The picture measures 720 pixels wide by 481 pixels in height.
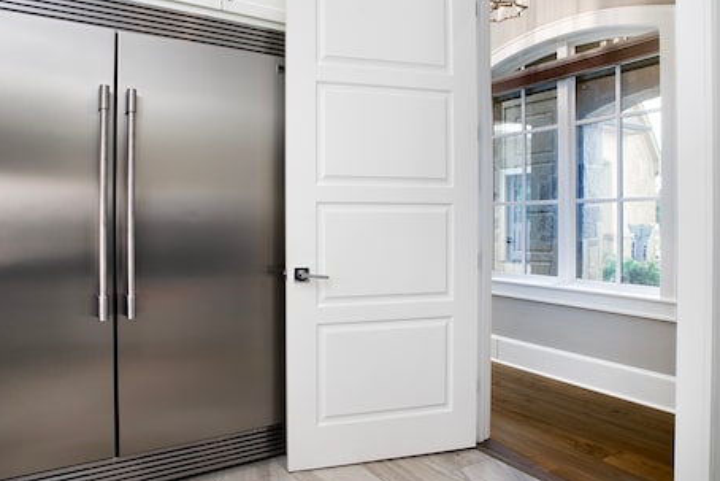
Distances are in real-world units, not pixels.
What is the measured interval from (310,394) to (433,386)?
1.82ft

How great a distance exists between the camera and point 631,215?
11.4 feet

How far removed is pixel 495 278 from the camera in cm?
422

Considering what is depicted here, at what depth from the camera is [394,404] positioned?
7.69ft

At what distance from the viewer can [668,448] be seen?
8.42ft

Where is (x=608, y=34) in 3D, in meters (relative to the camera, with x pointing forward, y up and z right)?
(3.39, 1.28, 1.53)

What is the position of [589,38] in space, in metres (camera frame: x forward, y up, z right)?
(3.54, 1.31, 1.48)

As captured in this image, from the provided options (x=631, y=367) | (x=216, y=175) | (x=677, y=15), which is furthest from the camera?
(x=631, y=367)

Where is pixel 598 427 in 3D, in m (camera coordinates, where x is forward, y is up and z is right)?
(2.82, -0.94, 1.19)

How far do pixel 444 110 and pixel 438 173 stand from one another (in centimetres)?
28

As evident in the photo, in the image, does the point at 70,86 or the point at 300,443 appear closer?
the point at 70,86

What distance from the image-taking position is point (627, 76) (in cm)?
347

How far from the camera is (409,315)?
235 centimetres

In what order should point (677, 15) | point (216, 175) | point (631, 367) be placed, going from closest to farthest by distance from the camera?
point (677, 15) < point (216, 175) < point (631, 367)

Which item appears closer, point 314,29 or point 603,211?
point 314,29

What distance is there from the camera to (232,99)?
2153mm

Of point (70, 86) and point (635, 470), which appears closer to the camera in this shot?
point (70, 86)

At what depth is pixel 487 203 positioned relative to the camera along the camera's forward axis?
2.57 meters

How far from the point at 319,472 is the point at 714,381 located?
144 cm

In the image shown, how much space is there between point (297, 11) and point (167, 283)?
3.97 feet

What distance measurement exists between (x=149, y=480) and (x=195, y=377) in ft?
1.34

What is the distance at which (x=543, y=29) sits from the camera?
369 cm

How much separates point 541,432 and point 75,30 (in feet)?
8.86
